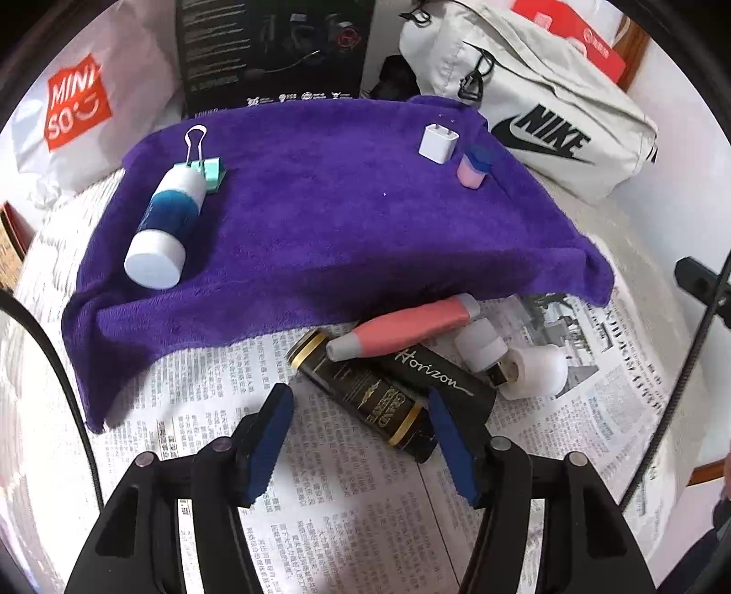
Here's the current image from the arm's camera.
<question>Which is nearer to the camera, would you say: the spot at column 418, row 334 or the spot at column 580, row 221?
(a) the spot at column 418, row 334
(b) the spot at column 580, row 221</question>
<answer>(a) the spot at column 418, row 334</answer>
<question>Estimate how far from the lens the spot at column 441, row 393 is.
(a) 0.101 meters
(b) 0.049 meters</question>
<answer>(a) 0.101 meters</answer>
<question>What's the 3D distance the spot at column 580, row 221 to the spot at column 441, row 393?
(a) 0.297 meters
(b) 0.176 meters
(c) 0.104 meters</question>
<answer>(a) 0.297 meters</answer>
